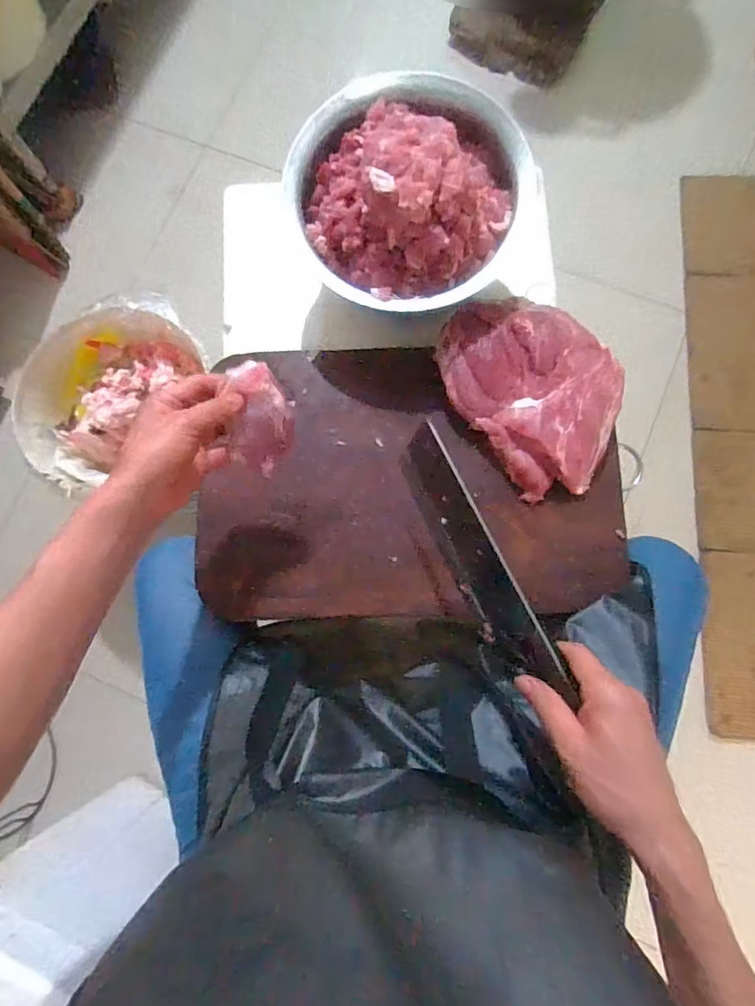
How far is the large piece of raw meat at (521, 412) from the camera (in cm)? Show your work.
Endpoints: (529, 301), (529, 502)
Real size: about 22.4 cm
Size in the image = 502 - 301 = 201 px
Focal length: about 510 px
Distance = focal length * real size / size in the image = 510 * 22.4 / 201 = 56.8 cm
